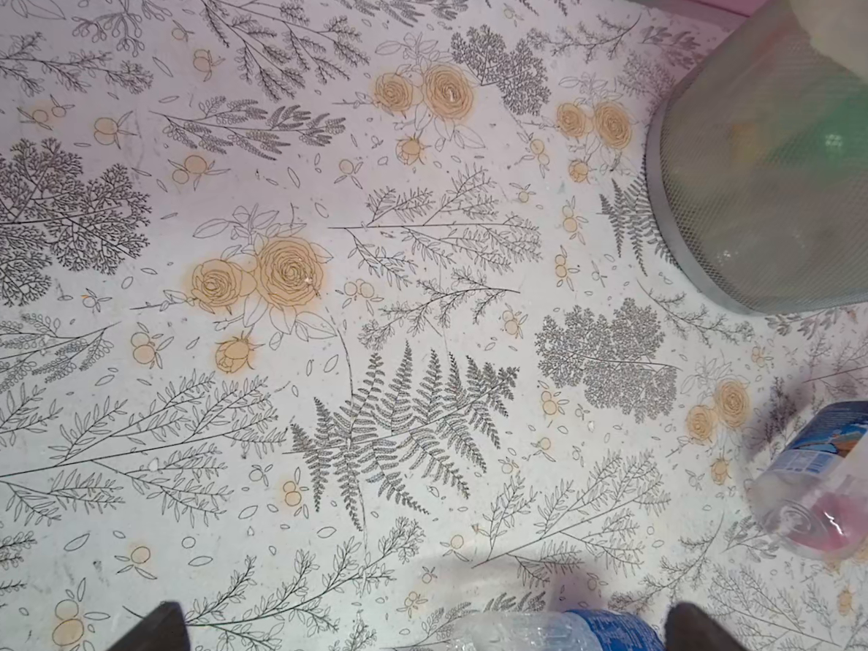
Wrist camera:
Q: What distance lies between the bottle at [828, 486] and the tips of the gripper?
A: About 39.3 centimeters
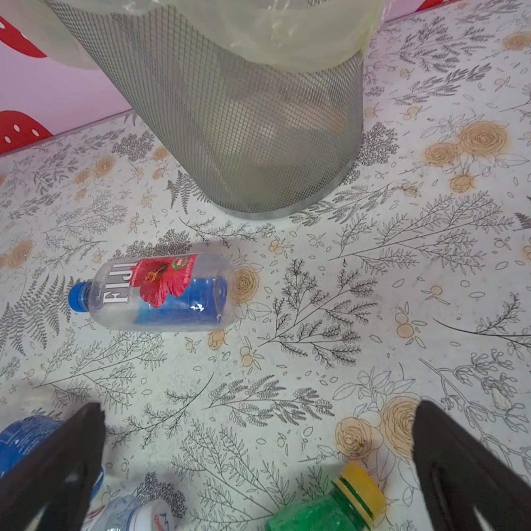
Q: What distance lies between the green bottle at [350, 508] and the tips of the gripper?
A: About 16.3 centimeters
